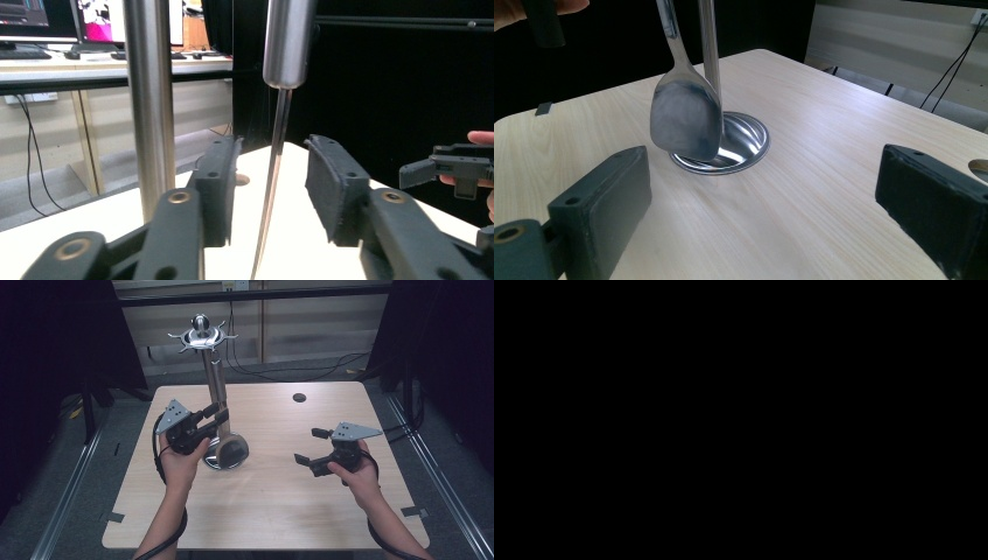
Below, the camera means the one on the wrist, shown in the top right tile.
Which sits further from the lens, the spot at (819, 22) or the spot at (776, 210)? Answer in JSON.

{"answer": "spot at (819, 22)"}

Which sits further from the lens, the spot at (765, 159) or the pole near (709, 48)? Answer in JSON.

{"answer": "spot at (765, 159)"}

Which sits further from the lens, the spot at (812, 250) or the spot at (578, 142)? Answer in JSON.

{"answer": "spot at (578, 142)"}

